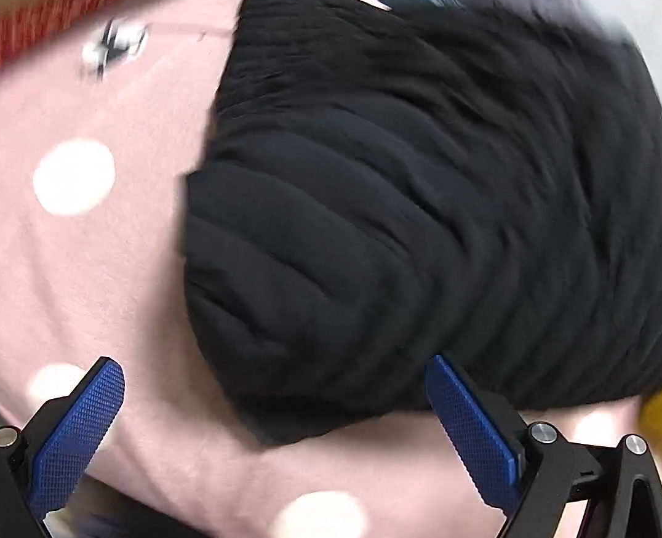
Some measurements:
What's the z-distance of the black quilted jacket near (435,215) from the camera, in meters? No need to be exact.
0.15 meters
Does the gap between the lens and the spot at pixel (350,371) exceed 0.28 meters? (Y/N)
N
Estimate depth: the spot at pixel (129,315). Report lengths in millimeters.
253 millimeters
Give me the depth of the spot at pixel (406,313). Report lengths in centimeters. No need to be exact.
15 centimeters
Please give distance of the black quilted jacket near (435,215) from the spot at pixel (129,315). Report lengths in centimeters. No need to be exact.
23 centimeters
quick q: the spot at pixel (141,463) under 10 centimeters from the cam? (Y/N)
N
